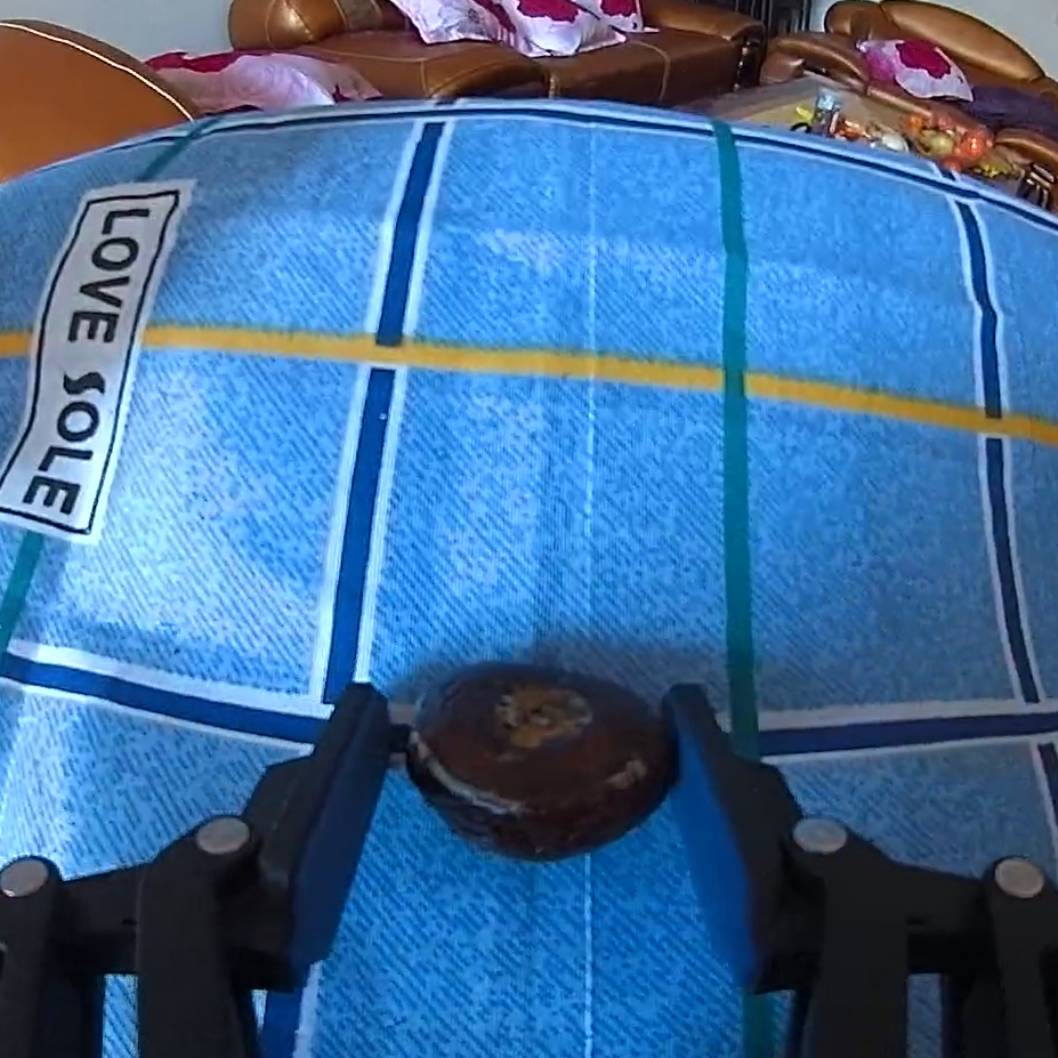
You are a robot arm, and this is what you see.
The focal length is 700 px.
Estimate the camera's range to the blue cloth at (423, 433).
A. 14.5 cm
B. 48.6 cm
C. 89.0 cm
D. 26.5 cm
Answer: A
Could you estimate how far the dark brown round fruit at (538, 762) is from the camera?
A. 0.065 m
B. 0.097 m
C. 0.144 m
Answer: B
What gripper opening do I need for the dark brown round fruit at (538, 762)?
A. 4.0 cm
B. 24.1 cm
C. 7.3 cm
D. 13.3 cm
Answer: A
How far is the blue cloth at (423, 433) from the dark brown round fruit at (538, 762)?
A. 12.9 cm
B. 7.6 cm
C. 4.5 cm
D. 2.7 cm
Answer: B
